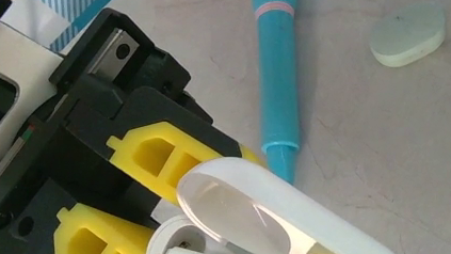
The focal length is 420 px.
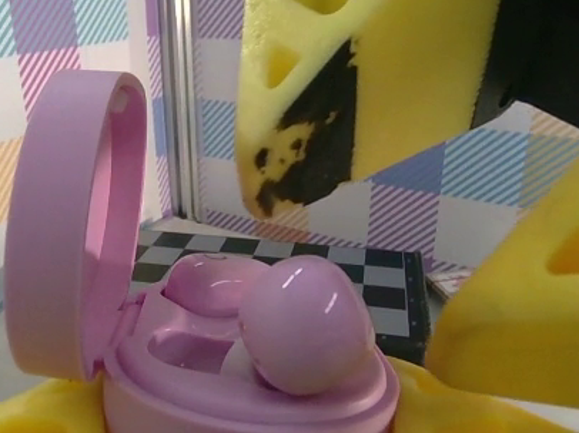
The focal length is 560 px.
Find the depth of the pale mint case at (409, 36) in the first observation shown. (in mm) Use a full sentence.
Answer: The z-distance from the camera to the pale mint case at (409, 36) in the first observation shown is 325 mm.
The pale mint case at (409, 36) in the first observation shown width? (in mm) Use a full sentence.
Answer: The real width of the pale mint case at (409, 36) in the first observation shown is roughly 42 mm.
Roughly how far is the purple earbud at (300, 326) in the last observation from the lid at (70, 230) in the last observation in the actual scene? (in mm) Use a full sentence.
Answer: distance from the purple earbud at (300, 326) in the last observation to the lid at (70, 230) in the last observation is roughly 32 mm
